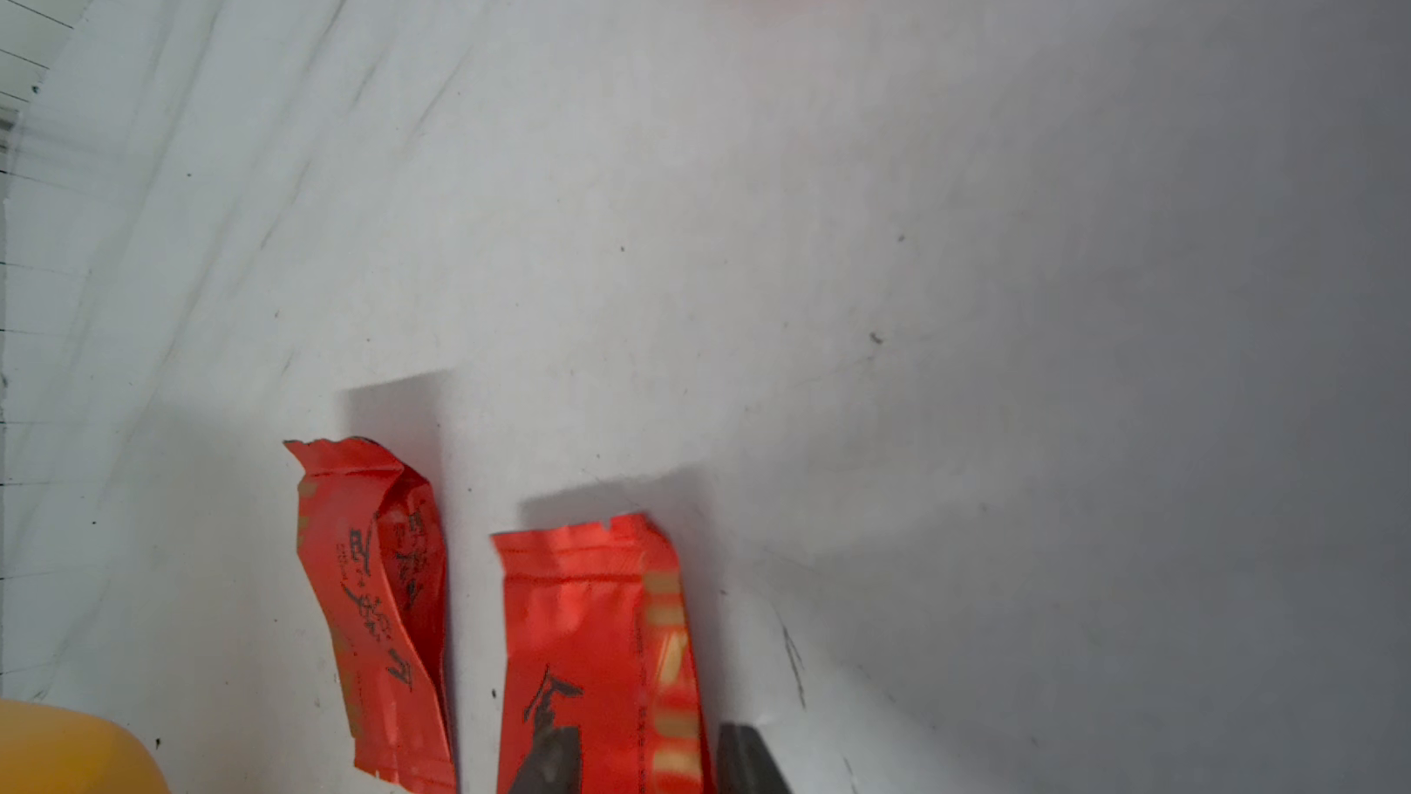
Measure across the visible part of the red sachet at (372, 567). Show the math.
Physical span: about 10.1 cm
Opposite edges: (359, 438), (395, 782)
Span in the image = sqrt((395 - 359)^2 + (782 - 438)^2) = 346 px
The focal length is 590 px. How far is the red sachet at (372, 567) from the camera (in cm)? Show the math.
Depth = focal length * physical span / span in the image = 590 * 10.1 / 346 = 17.2 cm
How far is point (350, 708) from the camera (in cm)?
19.2
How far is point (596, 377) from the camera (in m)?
0.14
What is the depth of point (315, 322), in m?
0.22
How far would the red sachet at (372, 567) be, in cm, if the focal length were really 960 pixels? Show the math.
Depth = focal length * physical span / span in the image = 960 * 10.1 / 346 = 28.0 cm
